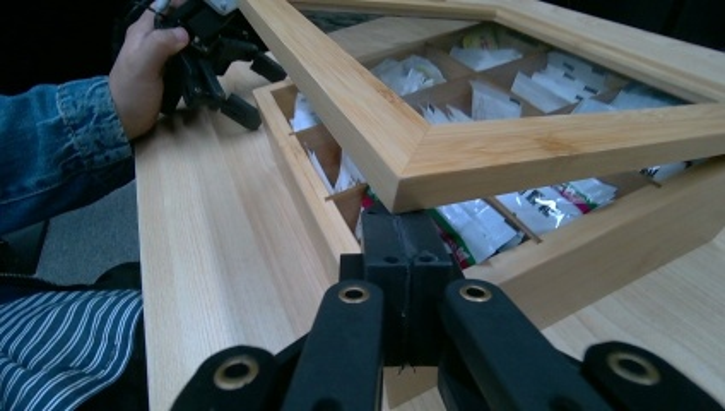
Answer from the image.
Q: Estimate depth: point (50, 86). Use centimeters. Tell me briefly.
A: Point (50, 86) lies at roughly 33.9 centimeters from the camera.
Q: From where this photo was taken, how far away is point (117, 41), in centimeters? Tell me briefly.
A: The camera sees point (117, 41) at a depth of 37.2 centimeters.
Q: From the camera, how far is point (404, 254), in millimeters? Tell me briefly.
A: The distance between the lens and point (404, 254) is 81 millimeters.
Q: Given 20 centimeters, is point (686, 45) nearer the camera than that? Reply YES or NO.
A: NO.
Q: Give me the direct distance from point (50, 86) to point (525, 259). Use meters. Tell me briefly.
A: The vector from point (50, 86) to point (525, 259) has a length of 0.421 meters.
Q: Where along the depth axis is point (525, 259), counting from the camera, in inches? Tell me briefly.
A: Looking through the camera, point (525, 259) is about 5.8 inches away.
